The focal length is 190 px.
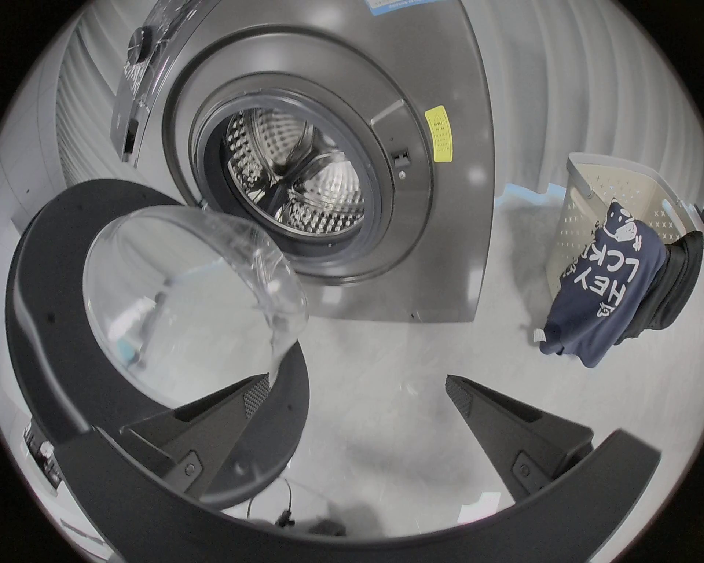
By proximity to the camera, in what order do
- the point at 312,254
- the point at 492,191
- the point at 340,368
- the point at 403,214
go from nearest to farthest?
the point at 492,191 → the point at 403,214 → the point at 312,254 → the point at 340,368

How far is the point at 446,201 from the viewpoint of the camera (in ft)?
0.673

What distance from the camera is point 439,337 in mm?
497

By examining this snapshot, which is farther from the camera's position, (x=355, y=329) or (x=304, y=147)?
(x=355, y=329)

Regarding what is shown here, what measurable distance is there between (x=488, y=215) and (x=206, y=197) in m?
0.458

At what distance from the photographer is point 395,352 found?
0.530 meters

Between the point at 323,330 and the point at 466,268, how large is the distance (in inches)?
20.98

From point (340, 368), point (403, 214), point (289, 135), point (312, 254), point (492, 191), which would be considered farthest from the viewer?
point (340, 368)

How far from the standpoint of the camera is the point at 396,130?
15.6cm

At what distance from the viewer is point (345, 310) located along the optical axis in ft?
1.896

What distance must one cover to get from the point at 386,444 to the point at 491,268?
60.2 centimetres

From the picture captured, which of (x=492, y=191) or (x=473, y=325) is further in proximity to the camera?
(x=473, y=325)

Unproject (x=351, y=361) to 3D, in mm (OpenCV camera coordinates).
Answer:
(-5, 251, 572)

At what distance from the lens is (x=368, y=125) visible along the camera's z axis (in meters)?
0.161

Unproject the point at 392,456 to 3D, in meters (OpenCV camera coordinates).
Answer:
(0.100, 0.438, 0.369)

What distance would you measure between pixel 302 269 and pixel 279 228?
0.113 m

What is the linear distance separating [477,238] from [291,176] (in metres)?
0.569

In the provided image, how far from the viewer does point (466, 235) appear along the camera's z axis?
0.236 meters

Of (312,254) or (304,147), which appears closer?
(312,254)

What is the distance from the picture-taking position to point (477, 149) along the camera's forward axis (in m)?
0.143

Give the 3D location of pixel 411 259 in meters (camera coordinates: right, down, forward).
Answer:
(0.098, -0.037, 0.309)

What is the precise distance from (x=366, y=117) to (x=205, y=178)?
0.932 ft

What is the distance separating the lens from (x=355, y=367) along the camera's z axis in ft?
1.819
